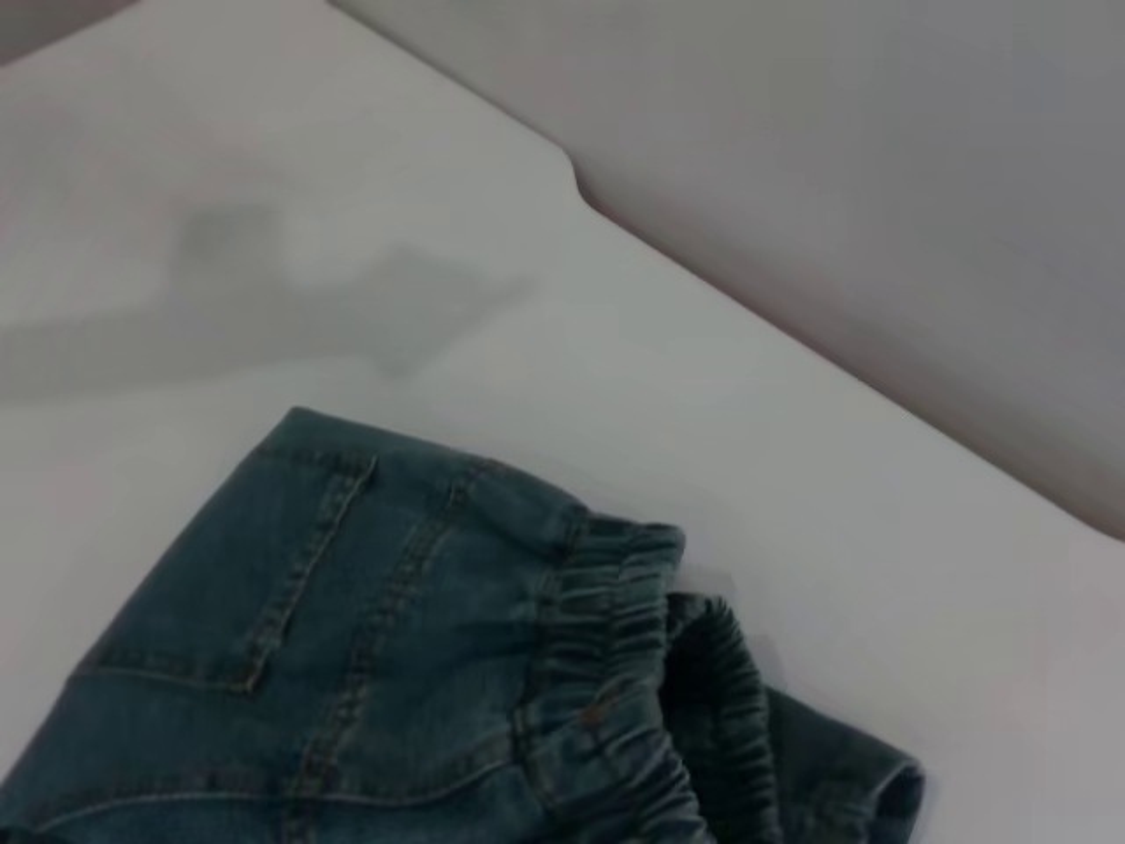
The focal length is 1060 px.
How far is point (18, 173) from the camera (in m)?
0.658
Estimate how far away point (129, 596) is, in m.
0.414
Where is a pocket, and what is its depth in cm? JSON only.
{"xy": [204, 623], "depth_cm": 39.1}
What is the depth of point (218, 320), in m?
0.549
